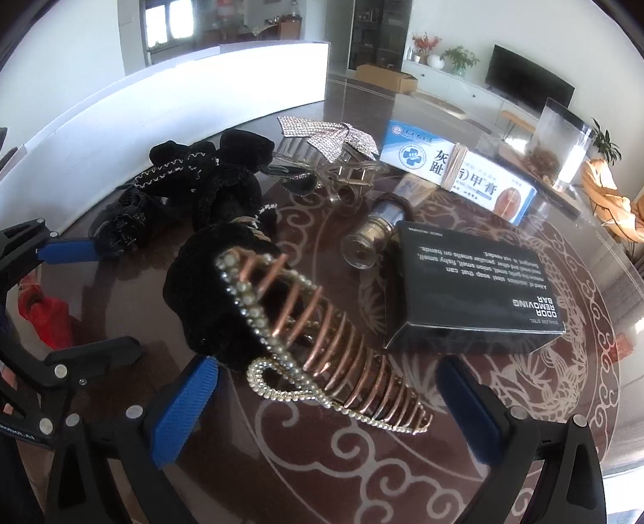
nearer of the black box seen at 472,286 and the pearl-edged comb clip seen at 320,341	The pearl-edged comb clip.
nearer of the surface at 154,342 and the surface at 406,396	The surface at 406,396.
nearer of the surface at 520,230 and the surface at 328,349	The surface at 328,349.
nearer of the surface at 522,278 and the surface at 525,190	The surface at 522,278.
the surface at 254,420 z distance from camera	9.5 cm.
straight-line distance the surface at 328,349 to the pearl-edged comb clip seen at 320,341	0.5 cm.
est. distance the surface at 525,190 to the black box seen at 472,286	14.0 cm.
